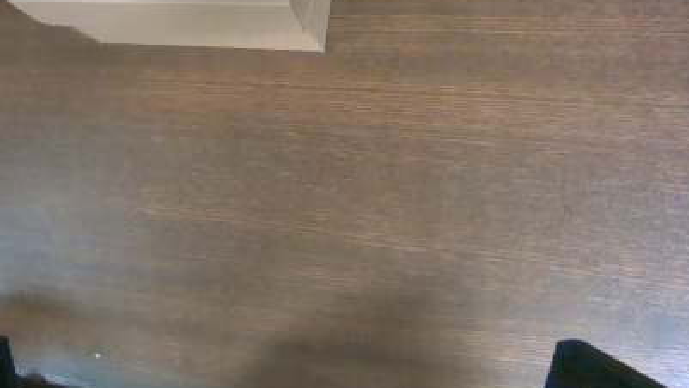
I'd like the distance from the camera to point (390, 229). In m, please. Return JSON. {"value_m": 0.389}
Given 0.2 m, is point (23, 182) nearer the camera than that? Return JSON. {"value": false}
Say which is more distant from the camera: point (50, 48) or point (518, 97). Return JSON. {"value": "point (50, 48)"}
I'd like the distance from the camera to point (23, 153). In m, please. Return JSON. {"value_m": 0.442}
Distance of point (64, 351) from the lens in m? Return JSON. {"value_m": 0.426}
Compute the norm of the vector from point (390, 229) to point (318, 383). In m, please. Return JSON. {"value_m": 0.117}
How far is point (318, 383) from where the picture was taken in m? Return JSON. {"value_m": 0.392}
